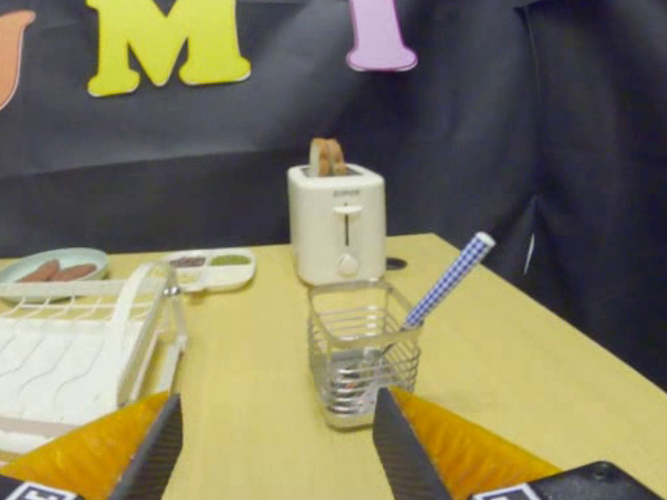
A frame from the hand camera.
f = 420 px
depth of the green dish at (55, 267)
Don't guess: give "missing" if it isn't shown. 63.0 cm
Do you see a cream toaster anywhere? yes
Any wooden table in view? yes
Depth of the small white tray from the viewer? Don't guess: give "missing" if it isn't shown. 64.3 cm
